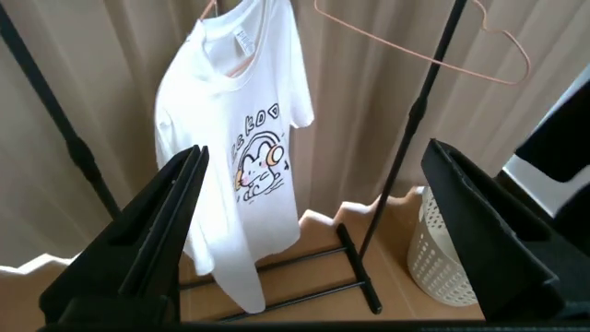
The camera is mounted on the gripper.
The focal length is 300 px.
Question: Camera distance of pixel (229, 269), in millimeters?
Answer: Around 678 millimeters

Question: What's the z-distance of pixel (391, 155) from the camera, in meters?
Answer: Around 1.257 meters

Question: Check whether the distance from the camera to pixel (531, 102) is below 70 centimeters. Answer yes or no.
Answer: No

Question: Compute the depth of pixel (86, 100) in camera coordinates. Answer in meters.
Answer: Around 0.732 meters

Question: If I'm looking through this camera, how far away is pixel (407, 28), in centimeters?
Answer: Around 87.3 centimeters

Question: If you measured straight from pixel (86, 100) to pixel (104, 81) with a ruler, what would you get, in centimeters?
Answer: Around 7.5 centimeters

